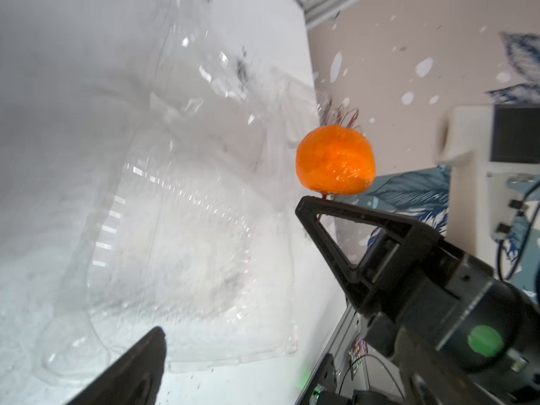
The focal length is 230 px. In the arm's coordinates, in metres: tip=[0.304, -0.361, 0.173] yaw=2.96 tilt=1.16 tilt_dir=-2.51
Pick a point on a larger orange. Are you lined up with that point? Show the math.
Larger orange: at (335, 165)
Going straight down, the gripper lands at: (103, 306)
Offset right in the picture ≈ 0.047 m
Offset up in the picture ≈ 0.084 m
Picture right, in the arm's axes = (cos(yaw), sin(yaw)) = (cos(2.96), sin(2.96)) = (-0.984, 0.181)
Picture up, in the arm's axes = (-sin(yaw), cos(yaw)) = (-0.181, -0.984)
Move = offset right · picture right + offset up · picture up = 0.047 · (-0.984, 0.181) + 0.084 · (-0.181, -0.984) = (-0.061, -0.074) m
New position = tip + move = (0.304, -0.361) + (-0.061, -0.074) = (0.243, -0.435) m
Length of the move = √((-0.061)² + (-0.074)²) = 0.096 m
Lined up (within 0.02 m)? 0.096 ≥ 0.02, so no
